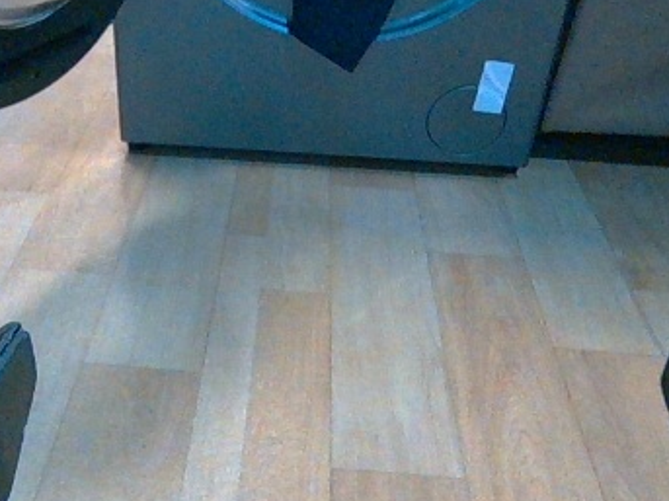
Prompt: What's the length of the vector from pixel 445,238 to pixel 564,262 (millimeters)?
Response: 160 mm

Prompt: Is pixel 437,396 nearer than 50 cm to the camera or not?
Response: Nope

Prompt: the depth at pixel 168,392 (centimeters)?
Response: 82.3 cm

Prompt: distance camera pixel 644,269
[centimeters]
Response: 107.7 cm

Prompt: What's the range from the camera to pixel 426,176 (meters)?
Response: 1.197 m

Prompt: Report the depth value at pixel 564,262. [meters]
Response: 1.075 m

